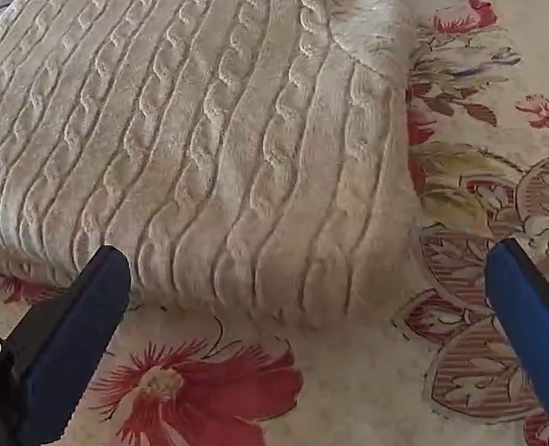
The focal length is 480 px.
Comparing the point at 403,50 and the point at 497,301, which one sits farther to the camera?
the point at 403,50

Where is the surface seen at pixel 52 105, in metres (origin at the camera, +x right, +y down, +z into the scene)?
(-0.093, -0.045, 0.180)

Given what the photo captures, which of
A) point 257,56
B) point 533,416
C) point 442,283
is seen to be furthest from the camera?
point 257,56

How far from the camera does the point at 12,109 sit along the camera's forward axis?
18.2 centimetres

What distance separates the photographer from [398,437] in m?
0.131

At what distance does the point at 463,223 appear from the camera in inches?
6.75

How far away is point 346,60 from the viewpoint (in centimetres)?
16.5

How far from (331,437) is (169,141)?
0.112m

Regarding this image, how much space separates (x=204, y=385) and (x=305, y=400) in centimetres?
3.3

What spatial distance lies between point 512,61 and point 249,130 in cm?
15.6

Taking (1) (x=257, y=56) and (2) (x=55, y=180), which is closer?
(2) (x=55, y=180)

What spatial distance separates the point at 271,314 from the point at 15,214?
9.8 cm

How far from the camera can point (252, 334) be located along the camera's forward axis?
0.162 m

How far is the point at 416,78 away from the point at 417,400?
0.157m

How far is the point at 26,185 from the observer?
160 millimetres

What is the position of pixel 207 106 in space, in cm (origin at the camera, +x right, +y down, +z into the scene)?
(-2.4, -4.1, 16.8)

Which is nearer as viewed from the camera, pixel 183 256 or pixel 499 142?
pixel 183 256

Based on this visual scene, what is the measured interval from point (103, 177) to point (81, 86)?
50 mm

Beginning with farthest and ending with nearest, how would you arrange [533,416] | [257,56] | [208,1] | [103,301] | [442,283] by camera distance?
1. [208,1]
2. [257,56]
3. [442,283]
4. [533,416]
5. [103,301]

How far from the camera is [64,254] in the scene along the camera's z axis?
0.494 ft

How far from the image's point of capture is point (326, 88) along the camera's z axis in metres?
0.159

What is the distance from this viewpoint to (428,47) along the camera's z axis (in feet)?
0.775

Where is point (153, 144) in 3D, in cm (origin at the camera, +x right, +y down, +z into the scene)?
(-4.3, -2.7, 16.6)
